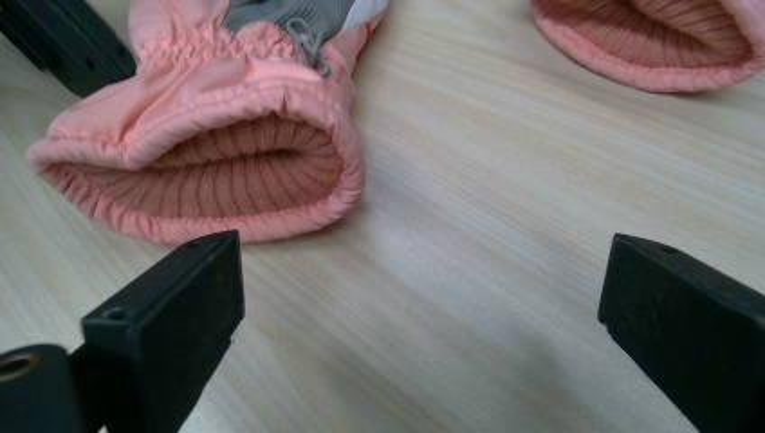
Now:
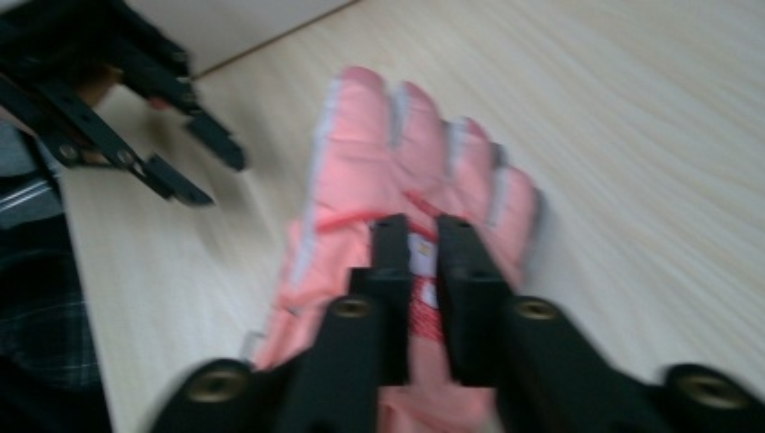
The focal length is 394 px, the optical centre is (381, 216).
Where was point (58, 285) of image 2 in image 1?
out of view
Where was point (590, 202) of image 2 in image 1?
out of view
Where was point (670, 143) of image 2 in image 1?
out of view
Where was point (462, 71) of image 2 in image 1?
out of view
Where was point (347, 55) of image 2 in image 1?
out of view
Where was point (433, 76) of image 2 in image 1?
out of view
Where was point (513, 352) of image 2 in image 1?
on the gripper
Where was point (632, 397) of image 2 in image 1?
on the gripper
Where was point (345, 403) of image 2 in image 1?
on the gripper
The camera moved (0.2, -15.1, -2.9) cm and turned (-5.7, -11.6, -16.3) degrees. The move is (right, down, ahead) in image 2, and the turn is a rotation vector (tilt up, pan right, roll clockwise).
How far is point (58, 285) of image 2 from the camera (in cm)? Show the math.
Match in image 1: out of view, so can't triangulate
Depth by eye ~ 32.2 cm
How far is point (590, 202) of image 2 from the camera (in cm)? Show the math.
Match in image 1: out of view, so can't triangulate
Depth by eye ~ 23.2 cm
